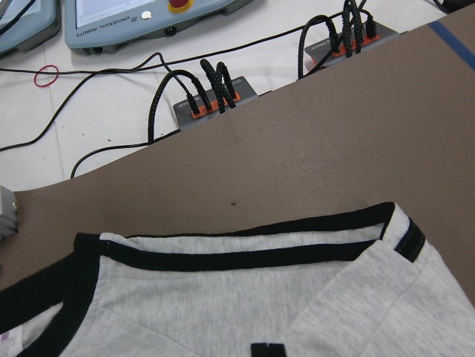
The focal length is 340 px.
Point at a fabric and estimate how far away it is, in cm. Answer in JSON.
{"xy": [222, 313], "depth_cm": 21.1}
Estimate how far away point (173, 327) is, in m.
0.212
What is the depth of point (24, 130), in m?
0.463
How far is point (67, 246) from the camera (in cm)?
25.1
